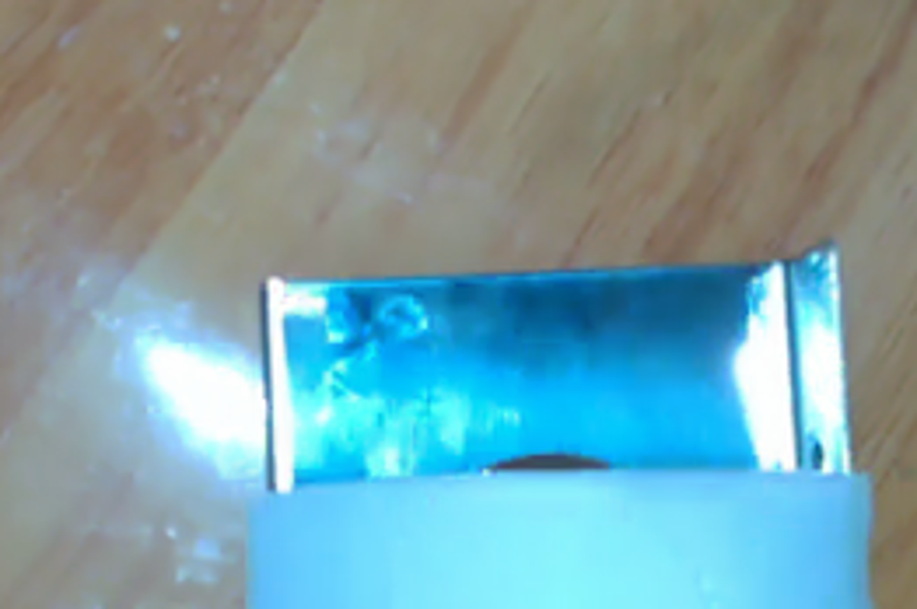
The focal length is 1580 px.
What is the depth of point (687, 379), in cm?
28.8
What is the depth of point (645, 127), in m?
0.29
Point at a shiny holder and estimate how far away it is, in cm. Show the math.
Position in the image: (544, 369)
Edges: (267, 378), (837, 357)
Span in the image = √((837 − 267)² + (378 − 357)²) = 570 px
Physical span ≈ 10.4 cm
Depth = focal length × physical span / span in the image = 1580 × 10.4 / 570 = 28.8 cm
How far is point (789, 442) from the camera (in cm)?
28.7
